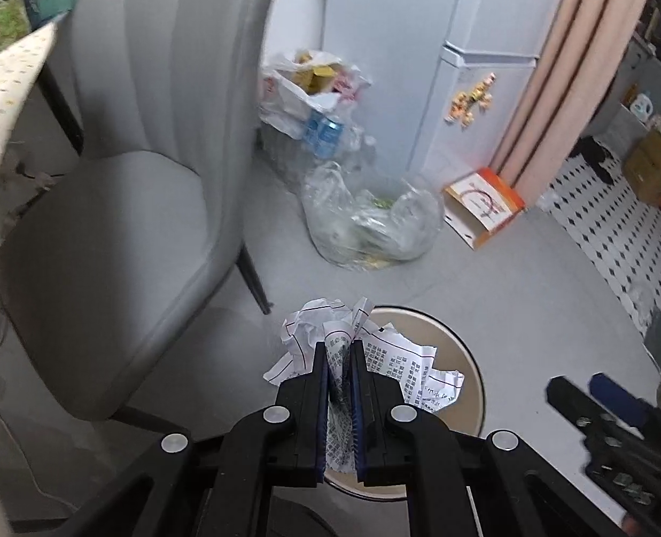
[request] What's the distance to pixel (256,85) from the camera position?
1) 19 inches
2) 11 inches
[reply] 2
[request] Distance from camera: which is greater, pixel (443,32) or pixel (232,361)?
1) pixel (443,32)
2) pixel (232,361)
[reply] 2
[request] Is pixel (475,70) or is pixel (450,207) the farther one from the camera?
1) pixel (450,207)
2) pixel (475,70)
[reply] 1
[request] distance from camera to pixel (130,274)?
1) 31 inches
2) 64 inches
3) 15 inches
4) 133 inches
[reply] 3
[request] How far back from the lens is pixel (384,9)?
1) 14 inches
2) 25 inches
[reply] 2
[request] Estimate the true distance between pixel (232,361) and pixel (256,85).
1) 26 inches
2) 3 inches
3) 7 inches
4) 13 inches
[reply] 1
